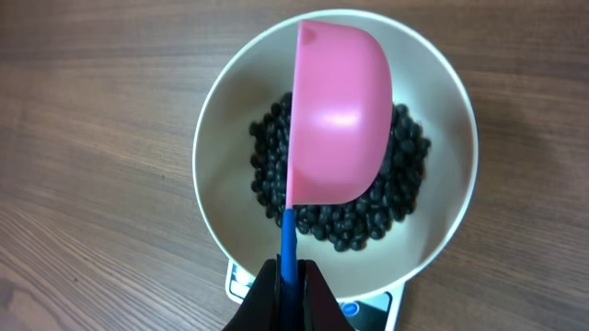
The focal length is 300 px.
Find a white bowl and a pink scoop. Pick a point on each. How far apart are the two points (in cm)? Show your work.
White bowl: pixel (366, 271), depth: about 17.6 cm
Pink scoop: pixel (342, 90), depth: about 9.5 cm
Difference across the image: about 9.1 cm
Depth difference = 17.6 - 9.5 = 8.1 cm
Total distance = sqrt(difference across the image^2 + depth difference^2) = sqrt(9.1^2 + 8.1^2) = 12.2 cm
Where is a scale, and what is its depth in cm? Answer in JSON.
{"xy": [371, 313], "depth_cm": 22.9}
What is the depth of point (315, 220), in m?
0.217
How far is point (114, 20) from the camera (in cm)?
40.5
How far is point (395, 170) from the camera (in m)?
0.202
